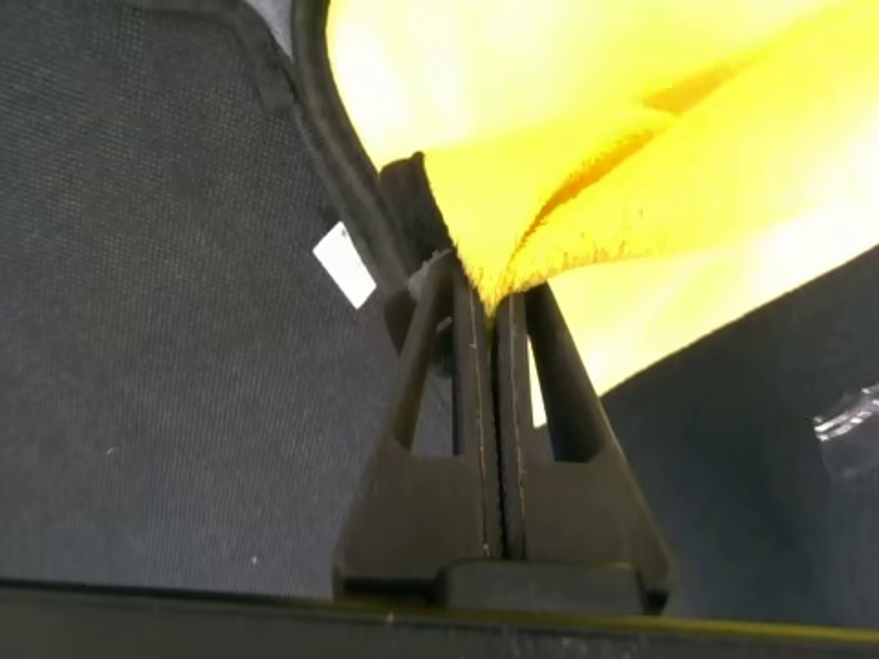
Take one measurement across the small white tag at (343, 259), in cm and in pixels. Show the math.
Actual size ~ 2.3 cm
Edge pixels: (326, 236), (369, 293)
Size in pixels = sqrt((369 - 326)**2 + (293 - 236)**2) = 71 px
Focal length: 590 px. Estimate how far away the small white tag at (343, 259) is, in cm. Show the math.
Distance from the camera = focal length * actual size / size in pixels = 590 * 2.3 / 71 = 19.1 cm
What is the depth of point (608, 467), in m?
0.091
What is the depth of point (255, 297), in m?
0.201
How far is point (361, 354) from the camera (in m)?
0.208
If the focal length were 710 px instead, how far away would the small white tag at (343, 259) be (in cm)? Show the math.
Distance from the camera = focal length * actual size / size in pixels = 710 * 2.3 / 71 = 23.0 cm
